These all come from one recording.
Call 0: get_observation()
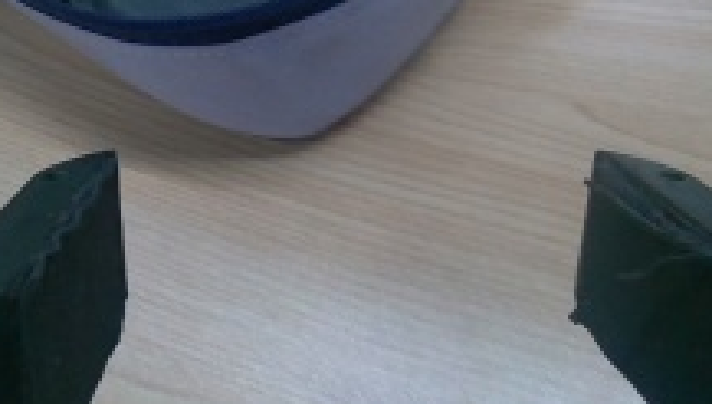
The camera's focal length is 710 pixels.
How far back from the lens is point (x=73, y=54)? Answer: approximately 0.207 m
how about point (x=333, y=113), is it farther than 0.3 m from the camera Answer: no
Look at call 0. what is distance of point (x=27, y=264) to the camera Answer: approximately 0.069 m
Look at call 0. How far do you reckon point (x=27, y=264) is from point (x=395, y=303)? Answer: approximately 0.104 m
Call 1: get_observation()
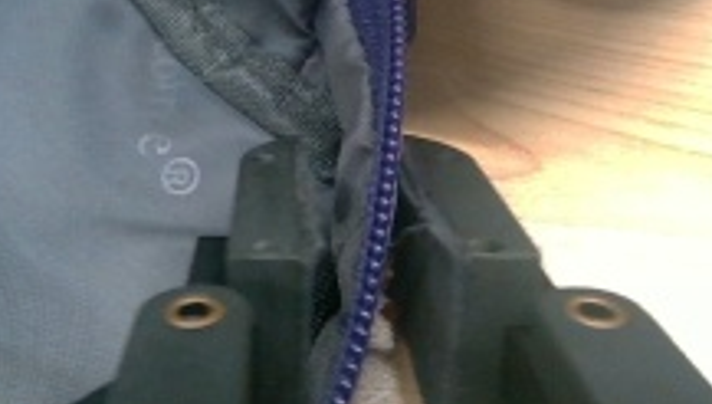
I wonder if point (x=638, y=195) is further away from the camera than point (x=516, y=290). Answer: yes
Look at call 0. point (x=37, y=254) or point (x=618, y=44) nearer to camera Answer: point (x=37, y=254)
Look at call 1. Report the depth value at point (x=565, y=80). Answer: approximately 0.131 m
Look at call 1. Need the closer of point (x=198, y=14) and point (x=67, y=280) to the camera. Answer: point (x=67, y=280)
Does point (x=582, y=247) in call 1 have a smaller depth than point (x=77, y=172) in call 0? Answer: no
